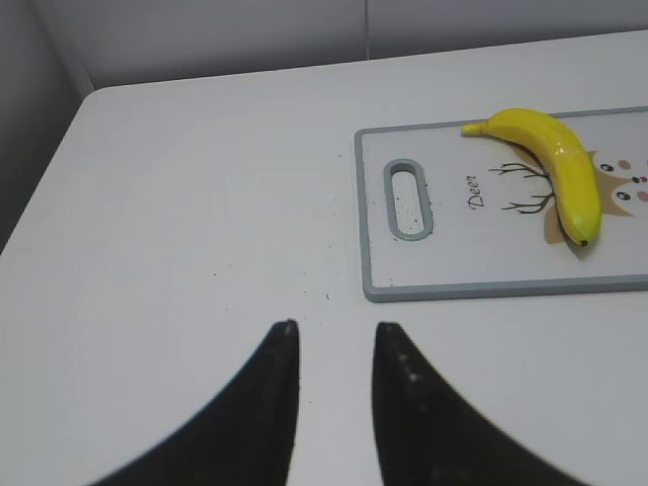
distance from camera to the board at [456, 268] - 41.1cm
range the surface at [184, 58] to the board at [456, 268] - 49.4cm
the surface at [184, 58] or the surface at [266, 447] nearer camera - the surface at [266, 447]
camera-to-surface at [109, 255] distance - 46.8cm
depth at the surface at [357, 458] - 32.6cm
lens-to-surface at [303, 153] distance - 53.9cm
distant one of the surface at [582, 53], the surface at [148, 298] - the surface at [582, 53]
